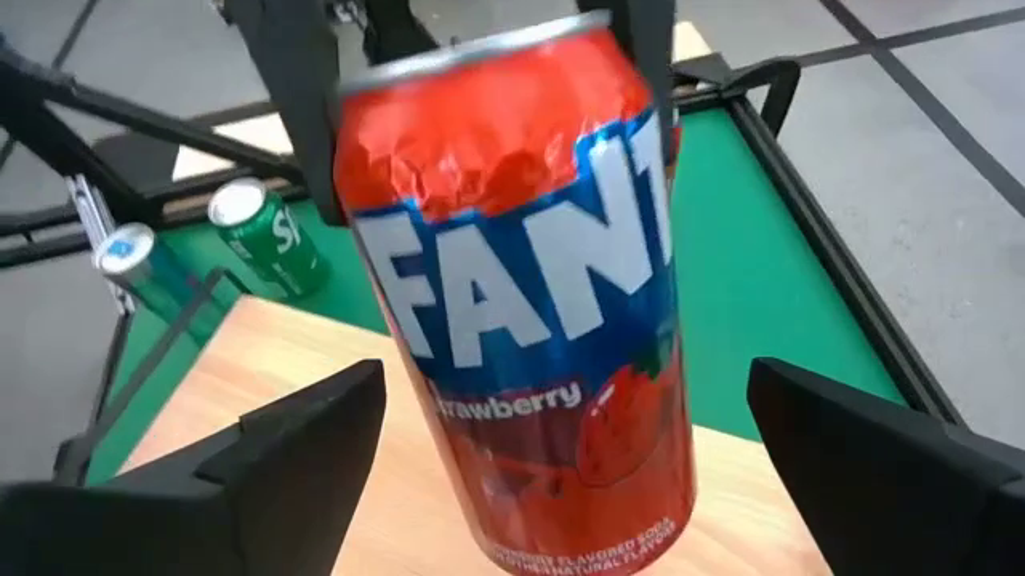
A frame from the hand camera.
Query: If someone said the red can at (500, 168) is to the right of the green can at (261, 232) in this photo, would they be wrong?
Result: no
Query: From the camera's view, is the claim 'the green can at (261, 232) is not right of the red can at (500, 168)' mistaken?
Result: no
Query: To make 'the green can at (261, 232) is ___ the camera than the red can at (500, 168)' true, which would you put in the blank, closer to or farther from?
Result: farther from
